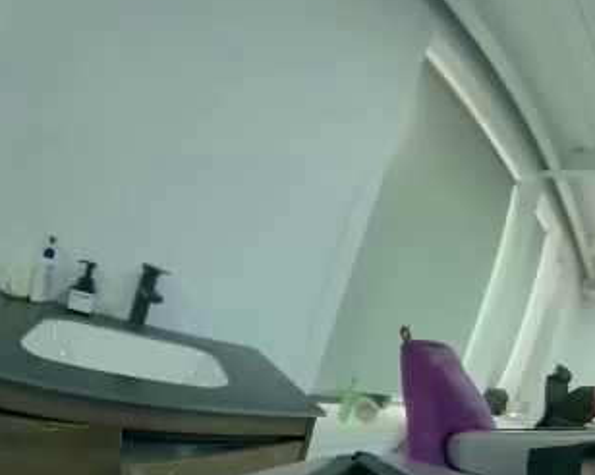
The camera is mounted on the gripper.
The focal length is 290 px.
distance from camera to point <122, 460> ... 1.3 feet
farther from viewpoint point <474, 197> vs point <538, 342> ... point <538, 342>
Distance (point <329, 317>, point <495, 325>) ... 6.1 feet
